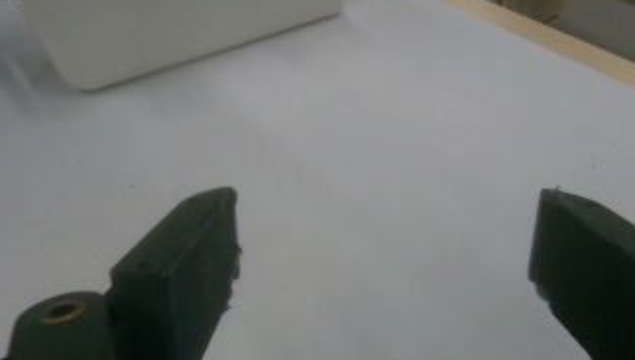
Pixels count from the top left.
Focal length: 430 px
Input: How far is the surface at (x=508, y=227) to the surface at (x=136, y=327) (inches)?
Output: 8.7 inches
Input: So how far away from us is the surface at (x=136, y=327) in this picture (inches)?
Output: 2.7 inches
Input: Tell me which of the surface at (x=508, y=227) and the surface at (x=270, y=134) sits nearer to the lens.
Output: The surface at (x=508, y=227)
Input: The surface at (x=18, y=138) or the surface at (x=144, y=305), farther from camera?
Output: The surface at (x=18, y=138)
